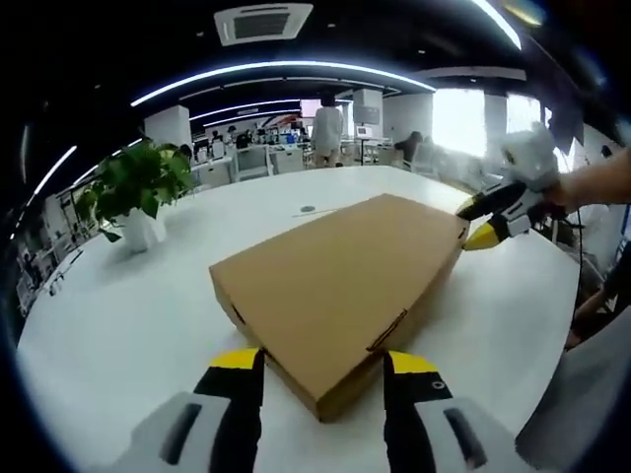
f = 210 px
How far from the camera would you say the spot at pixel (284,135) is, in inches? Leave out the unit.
188.4
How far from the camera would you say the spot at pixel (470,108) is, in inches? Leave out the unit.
108.2
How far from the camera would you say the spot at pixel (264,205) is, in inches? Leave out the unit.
23.1
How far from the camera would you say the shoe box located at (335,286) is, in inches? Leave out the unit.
5.5
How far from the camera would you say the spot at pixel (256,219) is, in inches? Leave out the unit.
19.9
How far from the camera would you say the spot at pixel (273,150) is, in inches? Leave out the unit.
104.9
